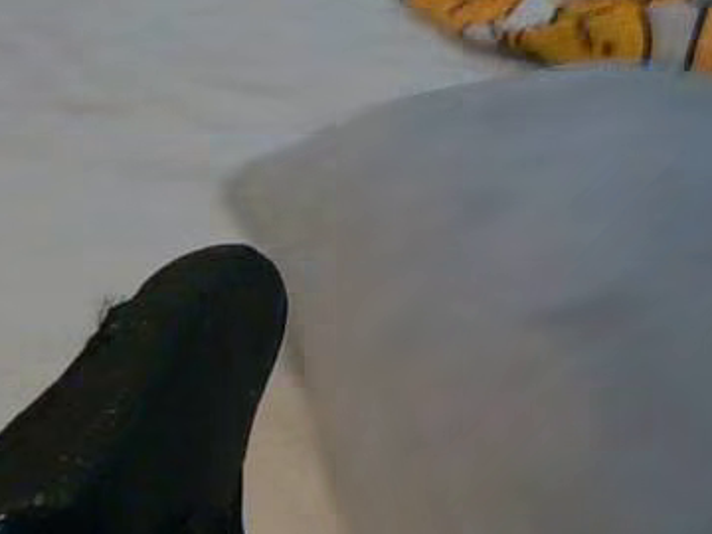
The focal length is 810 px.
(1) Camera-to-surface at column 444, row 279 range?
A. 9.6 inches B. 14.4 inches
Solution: A
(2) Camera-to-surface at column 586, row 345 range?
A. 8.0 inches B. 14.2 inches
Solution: A
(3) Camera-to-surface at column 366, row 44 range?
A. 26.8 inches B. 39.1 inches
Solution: A
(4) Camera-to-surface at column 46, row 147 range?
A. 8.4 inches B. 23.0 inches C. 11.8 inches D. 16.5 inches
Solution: B
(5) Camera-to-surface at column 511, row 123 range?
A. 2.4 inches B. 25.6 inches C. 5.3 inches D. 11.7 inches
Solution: D
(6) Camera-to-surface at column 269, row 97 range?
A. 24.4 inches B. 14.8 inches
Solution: A
